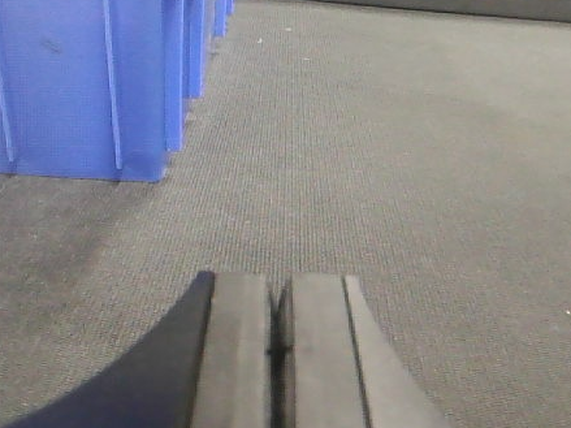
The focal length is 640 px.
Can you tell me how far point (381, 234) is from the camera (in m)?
0.39

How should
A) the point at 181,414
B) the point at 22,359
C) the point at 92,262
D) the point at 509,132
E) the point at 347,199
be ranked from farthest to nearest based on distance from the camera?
the point at 509,132 → the point at 347,199 → the point at 92,262 → the point at 22,359 → the point at 181,414

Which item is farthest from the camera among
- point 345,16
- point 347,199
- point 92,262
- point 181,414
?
point 345,16

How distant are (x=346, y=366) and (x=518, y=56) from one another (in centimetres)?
81.4

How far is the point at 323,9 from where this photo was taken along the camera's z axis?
0.99m

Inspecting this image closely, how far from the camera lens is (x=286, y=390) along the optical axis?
0.276ft

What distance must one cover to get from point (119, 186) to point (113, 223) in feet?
0.14

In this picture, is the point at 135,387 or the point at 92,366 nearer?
the point at 135,387

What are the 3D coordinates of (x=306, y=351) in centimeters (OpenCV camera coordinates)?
(0.3, 2.0, 9.3)

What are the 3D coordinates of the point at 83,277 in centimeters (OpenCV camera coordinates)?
(-10.2, 3.2, 32.3)

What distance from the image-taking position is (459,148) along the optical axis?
0.52m

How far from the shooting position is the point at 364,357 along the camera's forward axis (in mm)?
94

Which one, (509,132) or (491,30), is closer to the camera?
(509,132)

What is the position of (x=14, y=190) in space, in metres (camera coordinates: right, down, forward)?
(-0.167, -0.014, 0.391)

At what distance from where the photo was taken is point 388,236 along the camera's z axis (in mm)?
389

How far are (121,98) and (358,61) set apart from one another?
39.6 cm

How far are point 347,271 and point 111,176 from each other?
6.36 inches

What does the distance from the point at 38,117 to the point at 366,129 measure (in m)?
0.27

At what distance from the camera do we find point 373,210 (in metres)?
0.41

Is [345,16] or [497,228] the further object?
[345,16]

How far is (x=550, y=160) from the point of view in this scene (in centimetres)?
52.8

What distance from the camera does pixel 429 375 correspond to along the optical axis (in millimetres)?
290

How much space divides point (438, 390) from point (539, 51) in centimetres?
70.0
